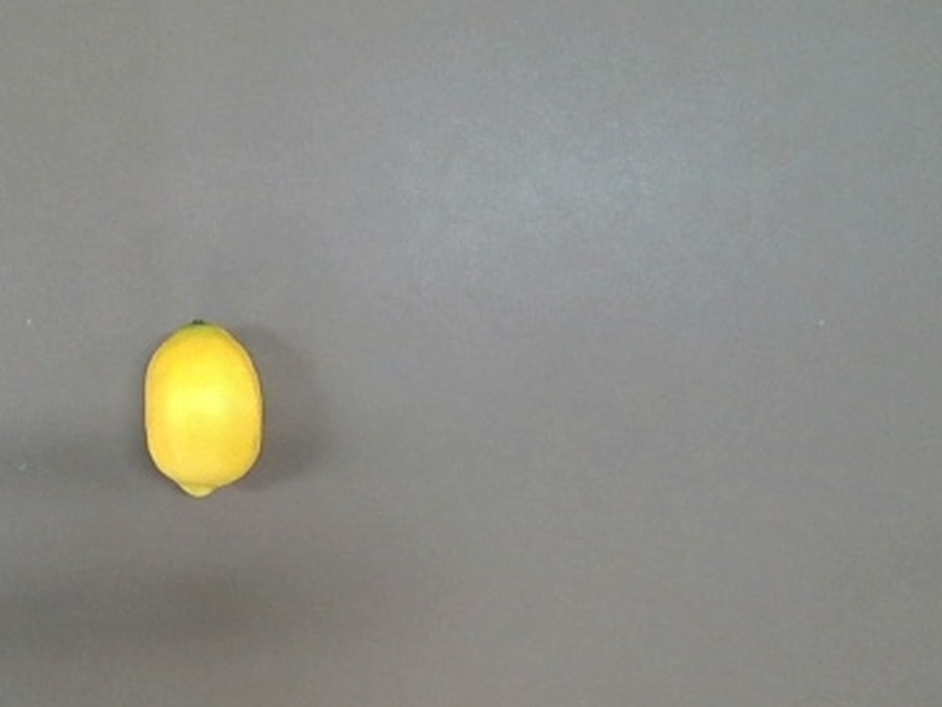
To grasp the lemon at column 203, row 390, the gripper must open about 6 cm.
